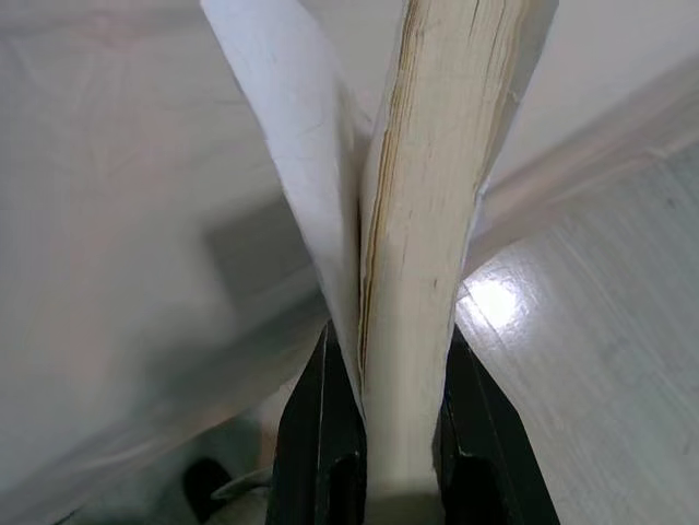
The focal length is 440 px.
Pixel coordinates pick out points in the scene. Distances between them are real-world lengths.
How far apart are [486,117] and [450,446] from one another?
1.96 inches

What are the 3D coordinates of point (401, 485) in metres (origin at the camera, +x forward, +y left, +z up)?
(0.068, -0.008, -0.035)

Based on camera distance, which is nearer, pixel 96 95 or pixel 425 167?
pixel 425 167

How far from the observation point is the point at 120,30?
312 mm

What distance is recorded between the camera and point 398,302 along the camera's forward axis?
6.5 cm

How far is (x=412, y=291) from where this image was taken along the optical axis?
0.215 ft

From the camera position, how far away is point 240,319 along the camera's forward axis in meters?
0.276

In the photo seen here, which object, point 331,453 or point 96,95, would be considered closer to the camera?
point 331,453

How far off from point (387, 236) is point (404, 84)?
24 millimetres

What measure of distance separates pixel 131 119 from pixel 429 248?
0.975ft

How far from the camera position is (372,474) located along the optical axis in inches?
2.67

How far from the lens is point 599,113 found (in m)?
0.315

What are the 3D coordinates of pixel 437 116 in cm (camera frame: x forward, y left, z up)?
(6.8, -1.4, 2.2)

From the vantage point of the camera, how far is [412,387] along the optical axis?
67mm

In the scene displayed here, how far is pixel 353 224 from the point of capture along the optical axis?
77 mm

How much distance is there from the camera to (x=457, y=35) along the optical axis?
0.067 metres

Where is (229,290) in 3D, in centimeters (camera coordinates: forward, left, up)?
(27.6, 7.4, -2.0)

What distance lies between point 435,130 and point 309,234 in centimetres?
2.6

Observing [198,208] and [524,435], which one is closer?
[524,435]

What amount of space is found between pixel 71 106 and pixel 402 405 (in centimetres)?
33.4
